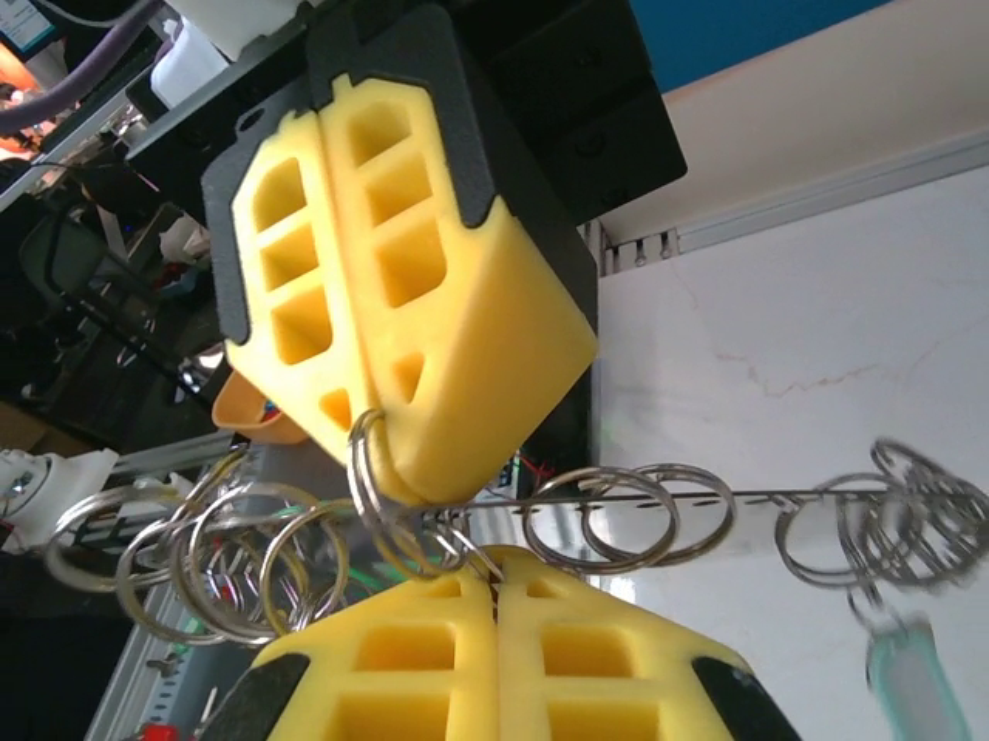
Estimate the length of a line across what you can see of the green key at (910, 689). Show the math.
Actual size ~ 4.1 cm
Edges: (878, 702), (946, 676)
Size in pixels = sqrt((946 - 878)**2 + (702 - 676)**2) = 73 px
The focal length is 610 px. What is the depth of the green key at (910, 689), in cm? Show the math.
Distance from the camera = focal length * actual size / size in pixels = 610 * 4.1 / 73 = 34.3 cm
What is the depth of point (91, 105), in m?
0.729
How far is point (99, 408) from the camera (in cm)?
295.9
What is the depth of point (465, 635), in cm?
6.9
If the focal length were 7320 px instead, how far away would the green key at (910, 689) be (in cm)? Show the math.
Distance from the camera = focal length * actual size / size in pixels = 7320 * 4.1 / 73 = 411.1 cm
